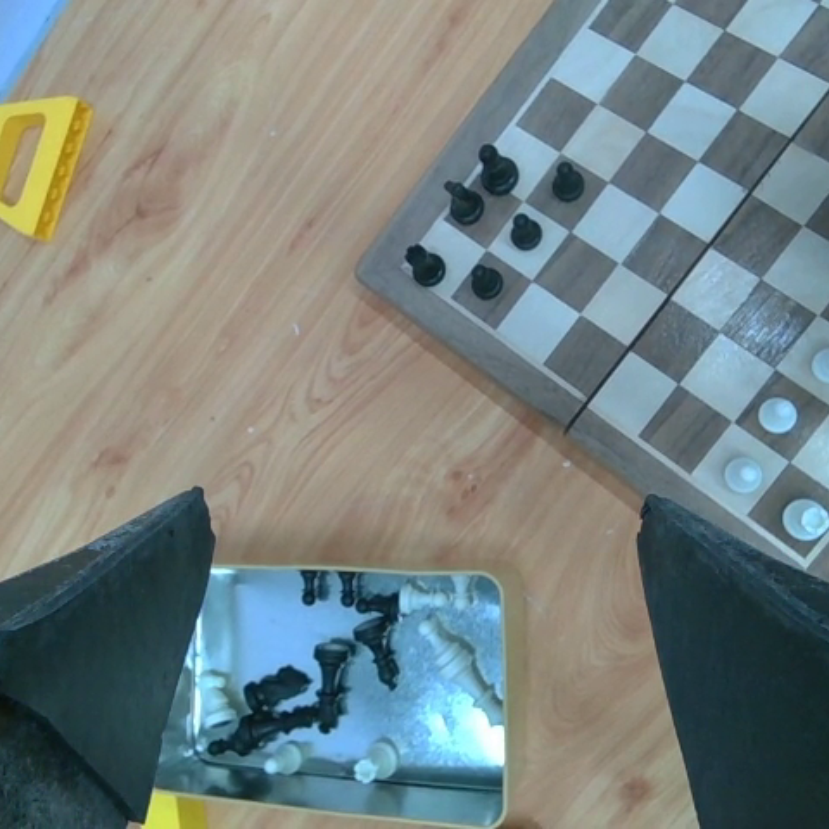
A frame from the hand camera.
Advance the TCP 0.5 m along its approach direction: would it remain short of the board at (765, 125)? Write 1 for yes and 0 for no. Answer: 0
depth from camera for the white pawn at (456, 665)
[m] Leave out the unit. Answer: 0.381
The board at (765, 125): left or right of the hand? Answer: right
Am I to the right of the white pawn at (456, 665), meaning I should slide left? Write 1 for yes and 0 for no. Answer: 0
